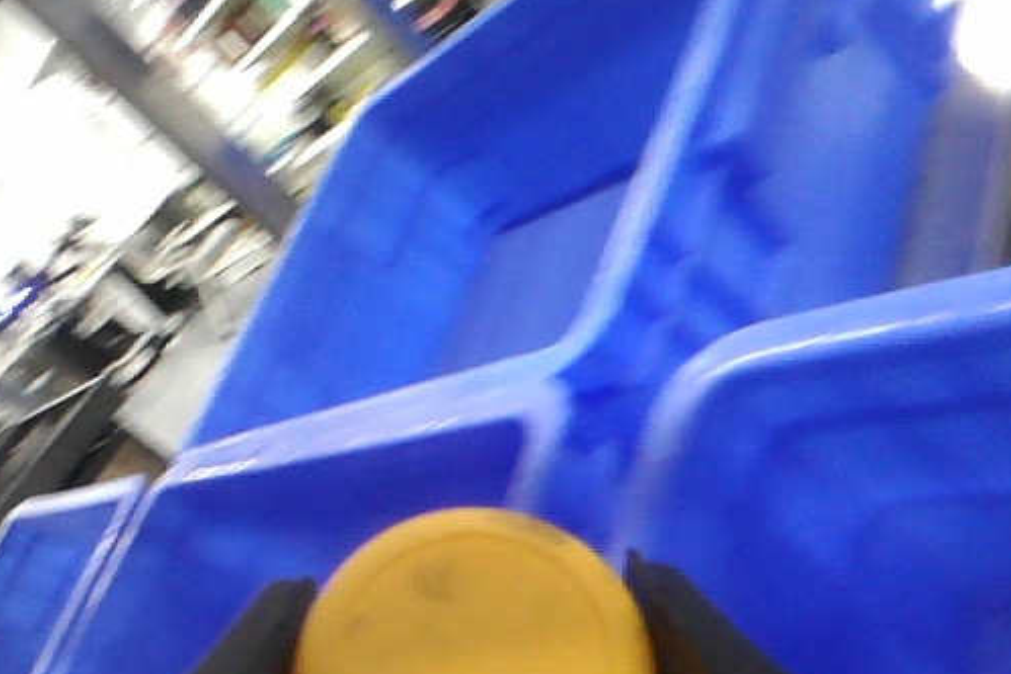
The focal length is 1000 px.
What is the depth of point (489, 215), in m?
0.85
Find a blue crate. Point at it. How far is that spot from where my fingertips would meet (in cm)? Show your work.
Where the fingertips would meet: at (477, 647), depth ~ 11.7 cm
Blue crate: at (657, 158), depth ~ 38.9 cm
Forward = object depth - fingertip depth = 38.9 - 11.7 = 27.2 cm
Right of the fingertips ~ 7.7 cm
Down from the fingertips ~ -11.6 cm
Total distance = sqrt(forward**2 + right**2 + down**2) = sqrt(27.2**2 + 7.7**2 + (-11.6)**2) = 30.6 cm
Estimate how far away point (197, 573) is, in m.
0.68
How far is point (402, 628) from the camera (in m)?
0.10
